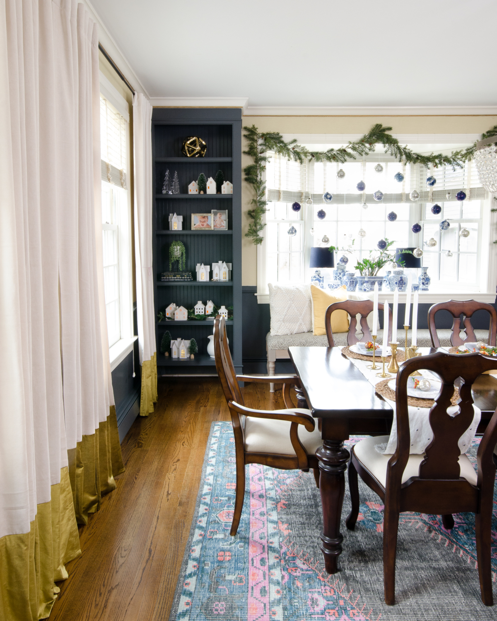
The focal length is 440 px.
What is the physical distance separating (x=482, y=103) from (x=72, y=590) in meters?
5.14

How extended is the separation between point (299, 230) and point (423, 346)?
72.3 inches

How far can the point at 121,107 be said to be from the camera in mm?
3328

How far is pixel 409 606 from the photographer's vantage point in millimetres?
1662

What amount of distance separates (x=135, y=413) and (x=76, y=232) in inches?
77.8

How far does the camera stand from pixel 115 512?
230cm

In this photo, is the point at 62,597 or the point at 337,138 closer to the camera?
the point at 62,597

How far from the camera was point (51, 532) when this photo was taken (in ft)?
5.45

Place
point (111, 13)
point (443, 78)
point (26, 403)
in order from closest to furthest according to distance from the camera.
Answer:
point (26, 403) → point (111, 13) → point (443, 78)

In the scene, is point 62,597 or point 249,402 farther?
point 249,402

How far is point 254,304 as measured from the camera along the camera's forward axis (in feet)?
15.6

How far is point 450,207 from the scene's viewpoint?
16.4 ft

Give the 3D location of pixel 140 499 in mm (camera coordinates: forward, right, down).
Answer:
(2426, -600, 1047)

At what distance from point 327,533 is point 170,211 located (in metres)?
3.55

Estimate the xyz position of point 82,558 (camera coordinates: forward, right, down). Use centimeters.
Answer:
(194, -74, 110)

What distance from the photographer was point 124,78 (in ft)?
10.9

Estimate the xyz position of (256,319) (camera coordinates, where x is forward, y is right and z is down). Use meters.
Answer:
(4.77, 0.08, 0.10)

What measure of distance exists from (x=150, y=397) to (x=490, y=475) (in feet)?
8.93

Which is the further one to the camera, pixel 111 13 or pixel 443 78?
pixel 443 78

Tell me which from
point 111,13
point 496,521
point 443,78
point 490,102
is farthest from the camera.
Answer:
point 490,102

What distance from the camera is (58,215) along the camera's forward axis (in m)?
1.87

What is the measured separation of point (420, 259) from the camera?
4.72 m

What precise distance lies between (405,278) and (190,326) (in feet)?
7.82
